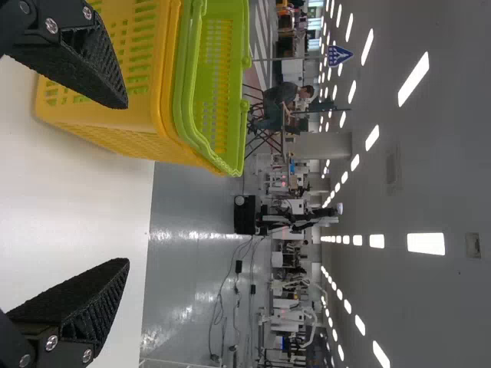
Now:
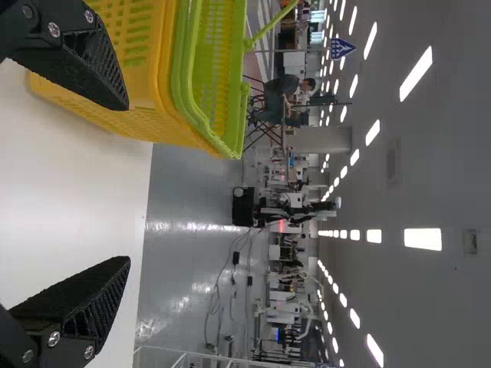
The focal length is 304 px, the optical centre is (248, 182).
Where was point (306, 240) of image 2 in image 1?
[309, 246]
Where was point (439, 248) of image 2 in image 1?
[443, 253]
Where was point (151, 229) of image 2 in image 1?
[153, 240]
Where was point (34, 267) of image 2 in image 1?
[40, 290]
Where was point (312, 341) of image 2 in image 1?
[317, 349]
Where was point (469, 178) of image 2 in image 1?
[470, 181]
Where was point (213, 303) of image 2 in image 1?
[216, 313]
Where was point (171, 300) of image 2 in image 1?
[174, 310]
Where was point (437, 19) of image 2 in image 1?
[433, 25]
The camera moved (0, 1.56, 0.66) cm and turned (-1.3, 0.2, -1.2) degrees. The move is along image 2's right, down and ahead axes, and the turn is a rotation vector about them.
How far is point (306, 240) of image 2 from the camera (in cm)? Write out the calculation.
In image 1: (309, 246)
Lens distortion: small
Without the rotation = (309, 246) rotated by (1.3, -0.2, 1.2) degrees = (306, 240)
Shift in x = 306 − 306 = 0 px, too small to triangulate
Depth ≈ 852.3 cm
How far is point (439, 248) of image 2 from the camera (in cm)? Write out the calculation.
In image 1: (443, 253)
Lens distortion: small
Without the rotation = (443, 253) rotated by (1.3, -0.2, 1.2) degrees = (439, 250)
Shift in y = 250 − 248 = 2 px, too small to triangulate
Depth ≈ 360.0 cm
